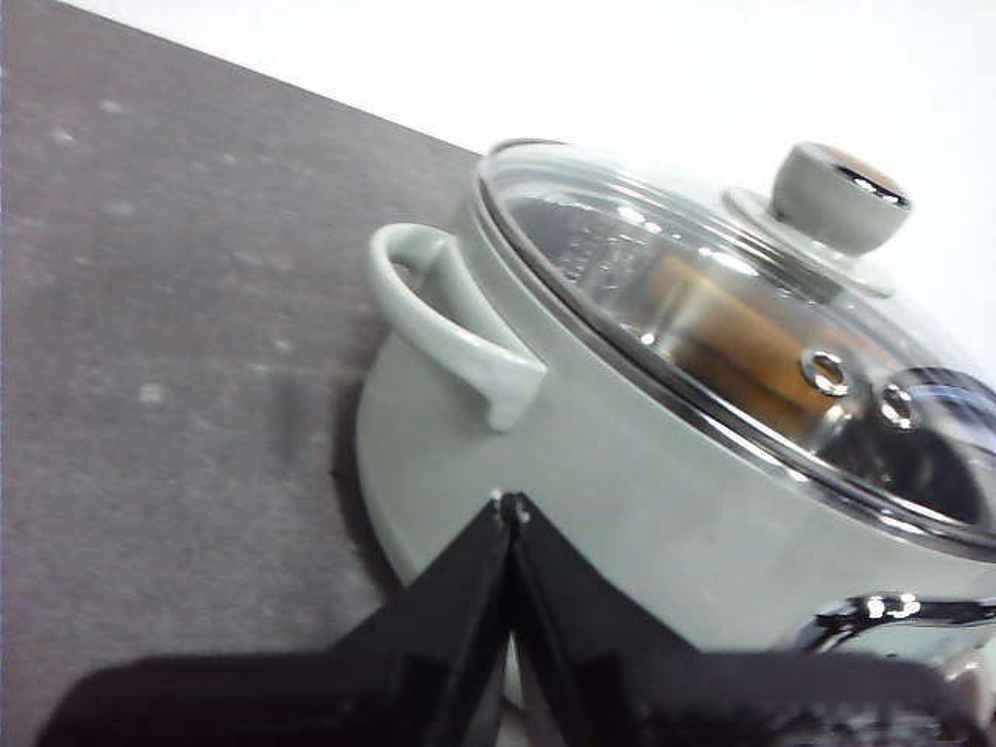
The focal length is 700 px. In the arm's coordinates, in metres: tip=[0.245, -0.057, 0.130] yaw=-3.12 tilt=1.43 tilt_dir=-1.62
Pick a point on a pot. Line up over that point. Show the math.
Pot: at (576, 467)
Where the gripper would land: below the picture
Offset right in the picture ≈ 0.029 m
Offset up in the picture ≈ 0.053 m
Picture right, in the arm's axes = (cos(yaw), sin(yaw)) = (cos(-3.12), sin(-3.12)) = (-1.000, -0.022)
Picture up, in the arm's axes = (-sin(yaw), cos(yaw)) = (0.022, -1.000)
Move = offset right × picture right + offset up × picture up = 0.029 × (-1.000, -0.022) + 0.053 × (0.022, -1.000) = (-0.028, -0.054) m
Goal = tip + move = (0.245, -0.057) + (-0.028, -0.054) = (0.217, -0.111) m
Length of the move = √((-0.028)² + (-0.054)²) = 0.061 m
Lined up already (within 0.02 m)? 0.061 ≥ 0.02, so no
